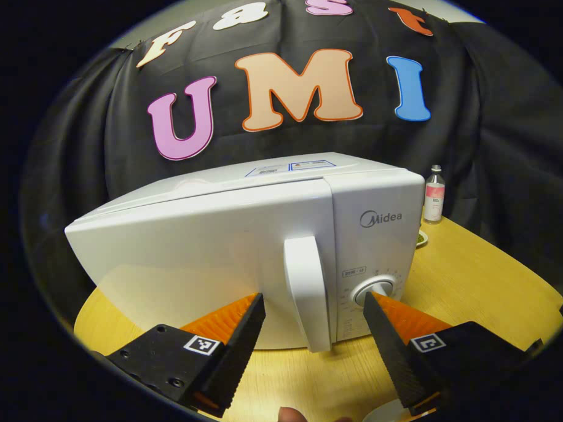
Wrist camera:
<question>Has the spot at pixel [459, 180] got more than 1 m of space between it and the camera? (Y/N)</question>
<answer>N</answer>
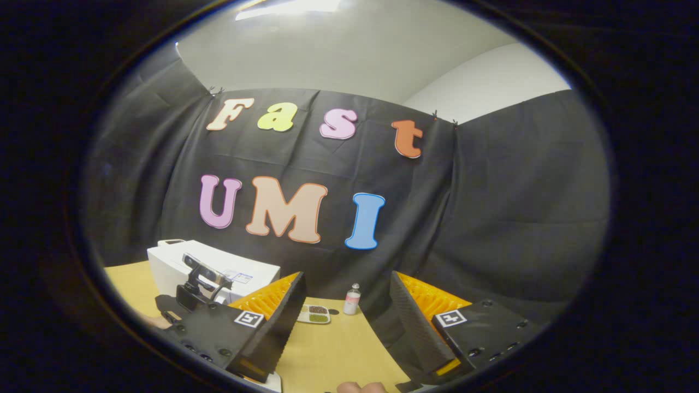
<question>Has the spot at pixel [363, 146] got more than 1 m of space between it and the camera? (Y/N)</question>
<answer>N</answer>
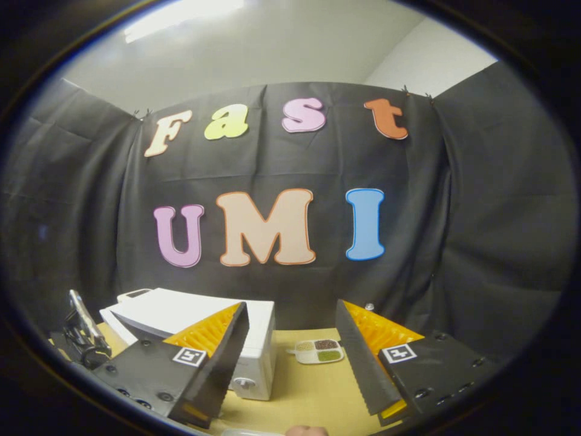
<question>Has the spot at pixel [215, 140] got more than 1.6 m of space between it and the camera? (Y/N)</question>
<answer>N</answer>
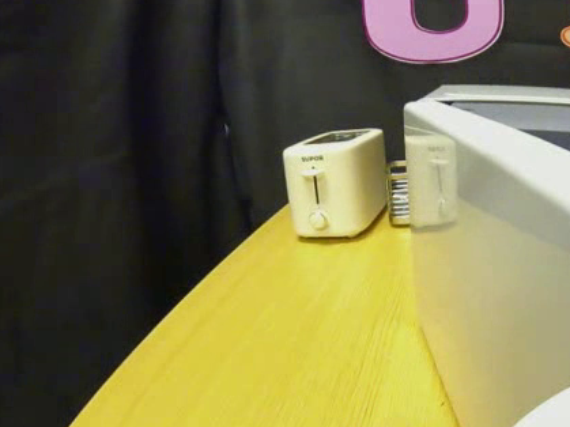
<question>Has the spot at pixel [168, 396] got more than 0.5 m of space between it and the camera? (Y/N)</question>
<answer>N</answer>
